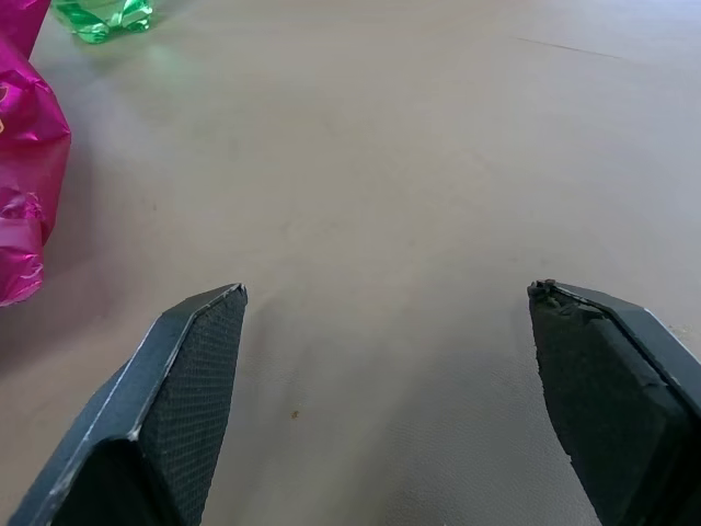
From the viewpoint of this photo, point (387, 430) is 9.8 centimeters away.
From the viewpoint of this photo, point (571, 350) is 7.9 centimeters away.
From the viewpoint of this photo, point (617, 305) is 7.6 centimeters away.
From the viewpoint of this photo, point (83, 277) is 13.2 centimeters away.
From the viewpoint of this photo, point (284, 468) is 9.1 centimeters away.
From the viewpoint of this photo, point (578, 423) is 7.5 centimeters away.
